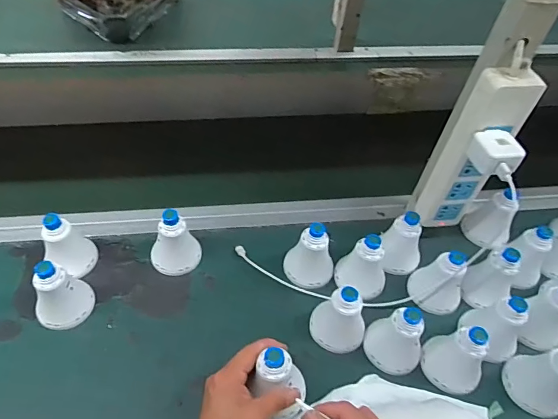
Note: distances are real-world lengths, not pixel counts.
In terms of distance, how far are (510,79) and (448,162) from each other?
0.116m

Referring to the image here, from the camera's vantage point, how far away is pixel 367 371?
48.0cm

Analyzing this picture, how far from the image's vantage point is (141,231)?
0.600 meters

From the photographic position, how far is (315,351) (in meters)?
0.503

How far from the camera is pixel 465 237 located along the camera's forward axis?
2.096 feet

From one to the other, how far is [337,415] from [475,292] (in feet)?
0.948

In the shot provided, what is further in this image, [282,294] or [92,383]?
[282,294]

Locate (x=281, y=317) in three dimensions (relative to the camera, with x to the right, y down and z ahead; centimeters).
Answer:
(0.3, 13.5, 52.9)

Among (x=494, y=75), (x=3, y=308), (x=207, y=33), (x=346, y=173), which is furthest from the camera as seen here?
(x=207, y=33)

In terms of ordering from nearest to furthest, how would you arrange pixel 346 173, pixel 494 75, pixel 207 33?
pixel 494 75, pixel 346 173, pixel 207 33

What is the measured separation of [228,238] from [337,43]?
0.587 meters

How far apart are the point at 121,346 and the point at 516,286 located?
0.516 m

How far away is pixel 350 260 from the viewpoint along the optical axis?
1.810 feet

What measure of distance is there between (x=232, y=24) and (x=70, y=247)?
2.346 ft

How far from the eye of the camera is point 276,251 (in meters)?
0.583

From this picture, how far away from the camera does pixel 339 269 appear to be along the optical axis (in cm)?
56.4

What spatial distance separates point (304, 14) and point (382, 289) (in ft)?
2.544

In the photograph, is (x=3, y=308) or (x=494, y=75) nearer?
(x=494, y=75)

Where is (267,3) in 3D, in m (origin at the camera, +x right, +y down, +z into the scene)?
(-0.031, -0.526, 1.083)

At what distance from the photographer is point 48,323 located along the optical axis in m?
0.483

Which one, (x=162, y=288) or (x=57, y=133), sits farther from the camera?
(x=57, y=133)

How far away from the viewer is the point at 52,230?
490 mm

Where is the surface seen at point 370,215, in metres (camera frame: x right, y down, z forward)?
(0.137, 0.009, 0.646)
